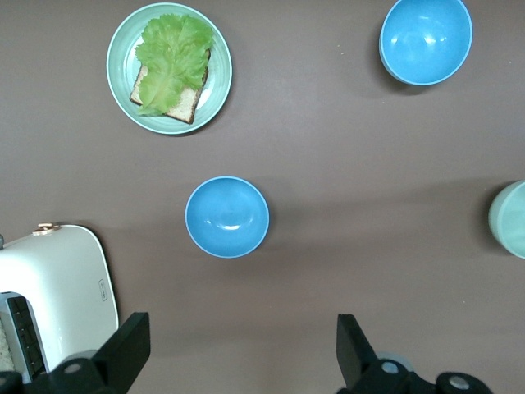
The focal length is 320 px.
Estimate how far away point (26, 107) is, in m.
0.536
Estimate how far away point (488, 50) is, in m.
0.514
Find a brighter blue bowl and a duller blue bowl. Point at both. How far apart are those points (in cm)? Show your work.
Brighter blue bowl: pixel (426, 39), depth ≈ 50.3 cm
Duller blue bowl: pixel (227, 217), depth ≈ 55.2 cm
Gap in the image plane ≈ 43.1 cm
Depth gap = 55.2 − 50.3 = 4.9 cm
Straight-line distance = √(gap in the image plane² + depth gap²) = √(43.1² + 4.9²) = 43.4 cm
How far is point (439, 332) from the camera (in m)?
0.595
